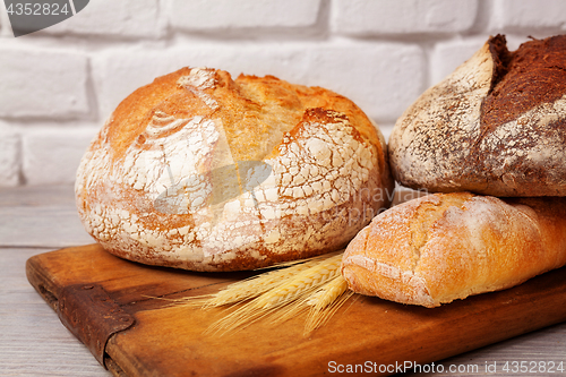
please estimate depth for the round crusty bread loaf near 230,172
(A) 151 centimeters (B) 55 centimeters (C) 91 centimeters

(B)

What's the camera depth reading for the spot at pixel 443,202?
(A) 53 centimeters (B) 103 centimeters

(A)

Work out how far the spot at pixel 540,116 is from the camera's viewpoint.
(A) 52 centimeters (B) 186 centimeters (C) 98 centimeters

(A)

Quick one: depth of the spot at pixel 469,156?
(A) 87 centimeters (B) 54 centimeters

(B)

Camera-to-spot at pixel 565,206 range?
(A) 56 centimeters (B) 82 centimeters (C) 120 centimeters (D) 175 centimeters

(A)

